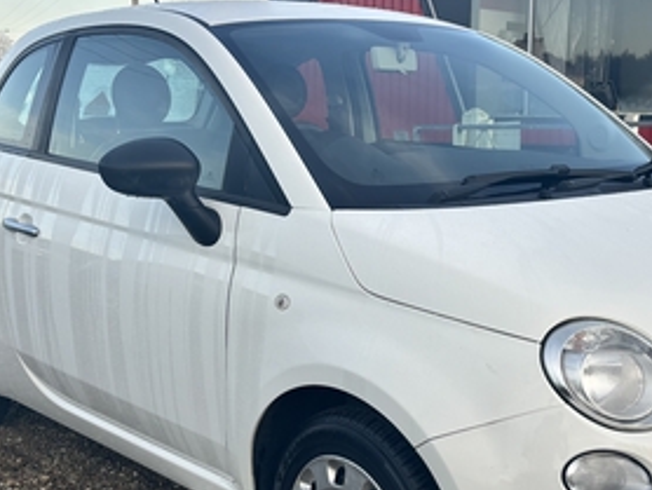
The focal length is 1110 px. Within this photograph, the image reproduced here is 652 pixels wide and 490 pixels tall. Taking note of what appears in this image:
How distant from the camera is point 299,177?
9.38ft

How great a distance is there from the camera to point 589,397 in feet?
7.49

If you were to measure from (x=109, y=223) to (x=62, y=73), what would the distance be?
0.83 meters

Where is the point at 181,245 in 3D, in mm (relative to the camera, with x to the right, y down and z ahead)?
(-403, 2, 3105)

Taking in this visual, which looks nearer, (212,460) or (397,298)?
(397,298)

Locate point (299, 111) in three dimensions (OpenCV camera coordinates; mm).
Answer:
(-73, -363, 3066)

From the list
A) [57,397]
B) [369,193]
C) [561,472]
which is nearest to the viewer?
[561,472]

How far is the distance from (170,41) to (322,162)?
32.7 inches

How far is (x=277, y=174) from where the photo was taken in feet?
9.52

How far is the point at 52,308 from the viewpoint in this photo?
12.0 ft

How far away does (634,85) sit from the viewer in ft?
42.7

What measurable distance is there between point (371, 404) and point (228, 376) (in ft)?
1.84

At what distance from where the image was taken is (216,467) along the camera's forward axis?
306cm

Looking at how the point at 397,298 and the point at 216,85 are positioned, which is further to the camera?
the point at 216,85

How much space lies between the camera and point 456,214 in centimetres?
273

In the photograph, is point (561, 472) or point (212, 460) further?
point (212, 460)

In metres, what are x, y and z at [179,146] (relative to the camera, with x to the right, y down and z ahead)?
(-0.39, -0.26, 2.99)

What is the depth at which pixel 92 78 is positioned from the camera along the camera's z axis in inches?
149

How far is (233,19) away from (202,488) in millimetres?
1423

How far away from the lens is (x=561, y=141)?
3.39 metres

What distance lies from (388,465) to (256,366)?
0.51 m

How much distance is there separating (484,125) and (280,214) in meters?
0.82

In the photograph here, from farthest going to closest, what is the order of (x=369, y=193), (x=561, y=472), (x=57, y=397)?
(x=57, y=397), (x=369, y=193), (x=561, y=472)
